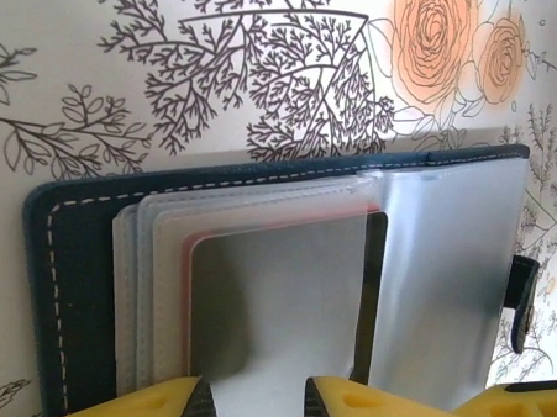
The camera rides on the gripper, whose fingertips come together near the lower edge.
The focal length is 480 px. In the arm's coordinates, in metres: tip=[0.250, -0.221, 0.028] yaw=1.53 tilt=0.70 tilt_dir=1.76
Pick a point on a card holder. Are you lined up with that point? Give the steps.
Card holder: pixel (67, 217)
Where the gripper would land if lowered straight down: (227, 376)
Gap right in the picture ≈ -0.027 m
Gap up in the picture ≈ 0.040 m
Picture right, in the arm's axes = (cos(yaw), sin(yaw)) = (cos(1.53), sin(1.53)) = (0.041, 0.999)
Picture up, in the arm's axes = (-sin(yaw), cos(yaw)) = (-0.999, 0.041)
Move = gap right × picture right + gap up × picture up = -0.027 × (0.041, 0.999) + 0.040 × (-0.999, 0.041) = (-0.041, -0.025) m
New position = tip + move = (0.250, -0.221) + (-0.041, -0.025) = (0.209, -0.246) m
Distance to move = √((-0.041)² + (-0.025)²) = 0.048 m
Lined up (within 0.02 m)? 0.048 ≥ 0.02, so no
